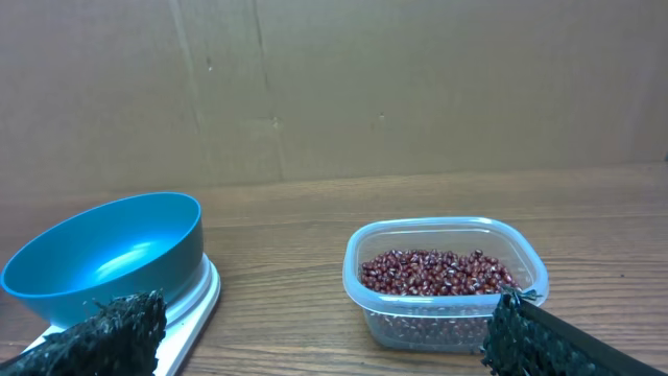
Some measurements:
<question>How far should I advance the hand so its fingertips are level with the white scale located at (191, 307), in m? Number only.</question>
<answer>0.179</answer>
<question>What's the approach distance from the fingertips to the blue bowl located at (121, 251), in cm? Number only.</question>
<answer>24.9</answer>
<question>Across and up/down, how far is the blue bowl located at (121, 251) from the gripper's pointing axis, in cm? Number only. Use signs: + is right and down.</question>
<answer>-24.4, 15.8</answer>
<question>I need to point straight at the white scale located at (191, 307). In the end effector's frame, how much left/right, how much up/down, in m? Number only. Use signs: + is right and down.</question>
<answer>-0.138, 0.175</answer>
